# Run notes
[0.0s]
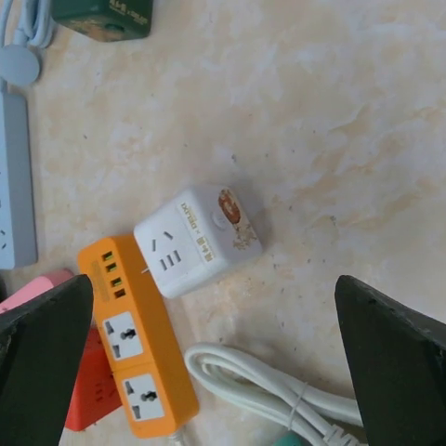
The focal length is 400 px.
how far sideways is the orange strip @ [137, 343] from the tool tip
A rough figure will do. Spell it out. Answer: Six centimetres left
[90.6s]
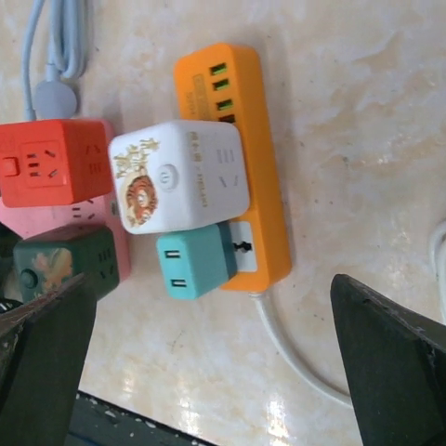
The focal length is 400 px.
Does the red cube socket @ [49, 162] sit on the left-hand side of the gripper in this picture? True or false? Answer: True
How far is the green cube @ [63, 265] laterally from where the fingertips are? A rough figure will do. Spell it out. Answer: Eleven centimetres left
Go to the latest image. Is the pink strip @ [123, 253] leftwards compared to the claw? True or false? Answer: True
